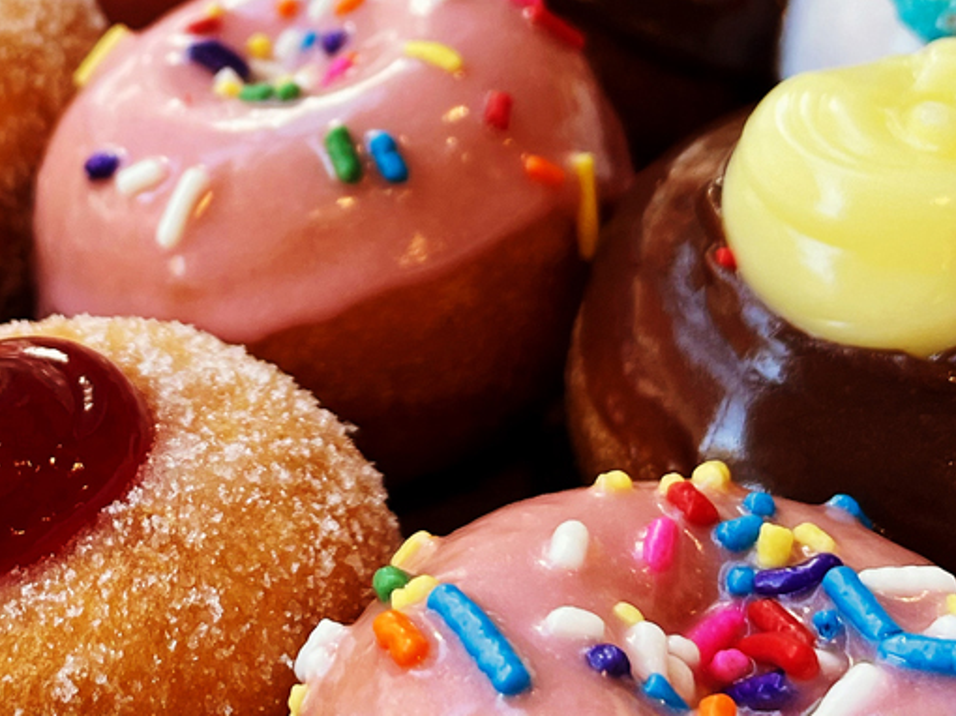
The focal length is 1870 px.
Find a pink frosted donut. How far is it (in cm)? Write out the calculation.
Pixel: (328, 237)
Endpoints: (47, 152), (593, 220)
Size in pixels = √((593 - 47)² + (220 - 152)²) = 550 px
Actual size ≈ 7.5 cm
Depth = focal length × actual size / size in pixels = 1870 × 7.5 / 550 = 25.5 cm
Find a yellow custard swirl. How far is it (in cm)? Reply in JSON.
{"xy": [913, 197], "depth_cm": 21.4}
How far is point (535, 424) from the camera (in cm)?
28.4
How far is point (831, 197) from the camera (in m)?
0.217
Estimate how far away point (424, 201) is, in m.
0.246
